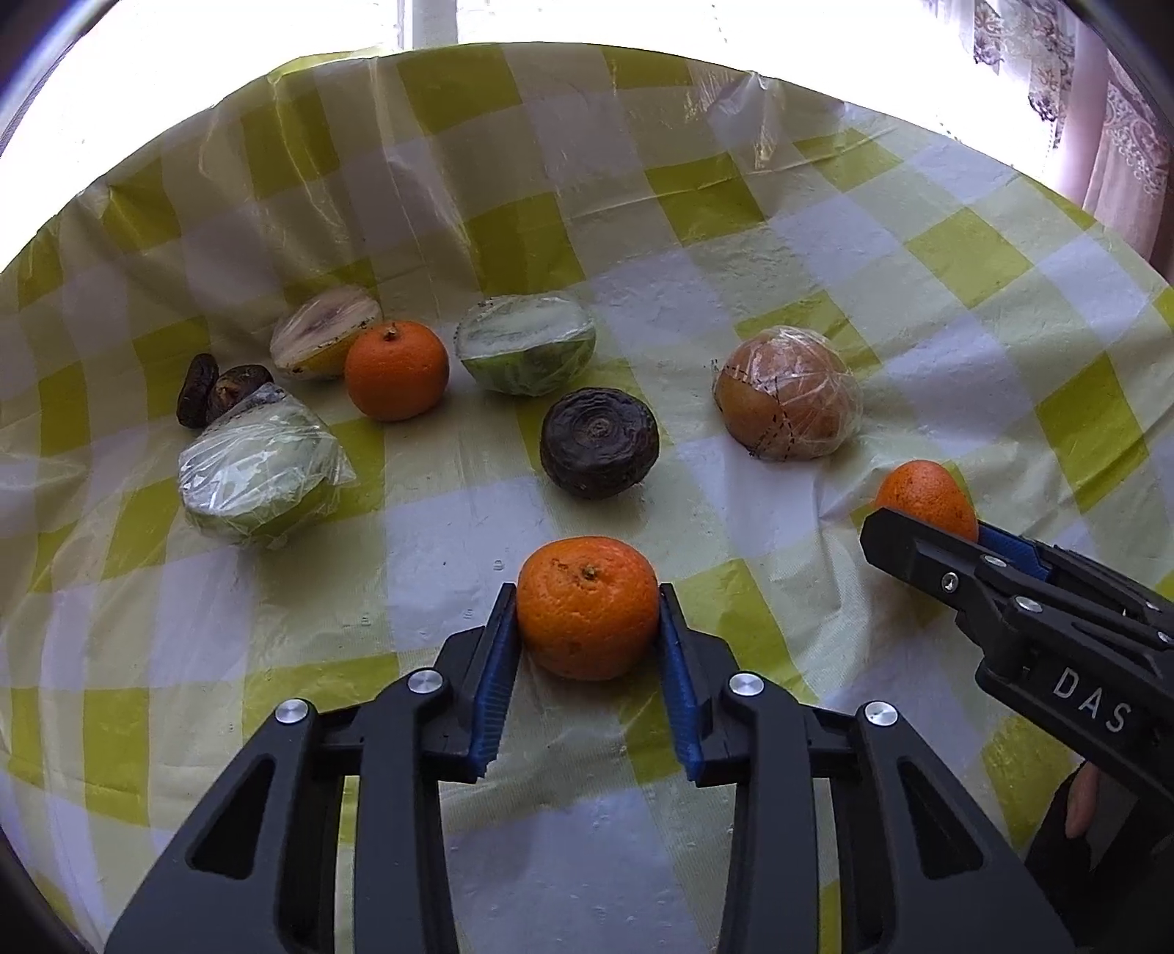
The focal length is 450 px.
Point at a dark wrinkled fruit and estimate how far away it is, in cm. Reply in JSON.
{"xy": [600, 442], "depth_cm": 14.7}
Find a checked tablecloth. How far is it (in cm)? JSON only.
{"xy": [954, 309], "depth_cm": 14.8}
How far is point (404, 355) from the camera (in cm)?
16.2
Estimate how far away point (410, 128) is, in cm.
16.6
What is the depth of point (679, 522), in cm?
15.5
